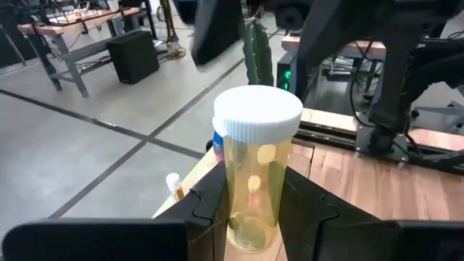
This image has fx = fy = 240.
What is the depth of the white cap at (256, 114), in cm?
7.5
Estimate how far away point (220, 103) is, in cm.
7.7
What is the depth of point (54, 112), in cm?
265.9
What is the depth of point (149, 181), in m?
1.730
